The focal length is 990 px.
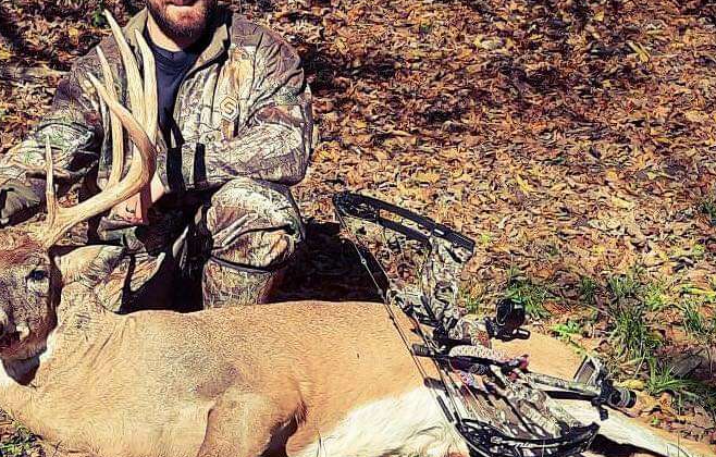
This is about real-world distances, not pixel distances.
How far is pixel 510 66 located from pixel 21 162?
492cm

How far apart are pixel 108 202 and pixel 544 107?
4722 mm

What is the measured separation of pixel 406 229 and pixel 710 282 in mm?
2264

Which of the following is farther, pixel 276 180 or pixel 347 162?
pixel 347 162

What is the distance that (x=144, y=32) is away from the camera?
5005 mm

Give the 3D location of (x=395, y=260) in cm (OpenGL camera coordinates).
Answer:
(23, -20, -621)

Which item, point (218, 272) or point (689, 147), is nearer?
point (218, 272)

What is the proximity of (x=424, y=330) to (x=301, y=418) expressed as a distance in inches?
26.9

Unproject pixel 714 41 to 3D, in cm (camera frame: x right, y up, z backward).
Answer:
(304, 160, -871)

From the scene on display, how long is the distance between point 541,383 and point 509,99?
4.30 metres

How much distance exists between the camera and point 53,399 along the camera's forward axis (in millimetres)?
3806

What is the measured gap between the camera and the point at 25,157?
446cm

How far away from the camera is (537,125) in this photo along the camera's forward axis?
760cm

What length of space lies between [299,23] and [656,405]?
5.10 metres

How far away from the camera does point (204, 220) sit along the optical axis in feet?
16.0

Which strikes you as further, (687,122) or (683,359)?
(687,122)

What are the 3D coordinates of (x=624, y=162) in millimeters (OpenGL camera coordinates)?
(1871, 465, -7149)

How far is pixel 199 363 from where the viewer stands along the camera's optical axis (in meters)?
4.02

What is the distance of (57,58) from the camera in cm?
796

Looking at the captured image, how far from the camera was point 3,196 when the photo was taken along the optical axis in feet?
13.8

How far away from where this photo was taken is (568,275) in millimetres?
5930
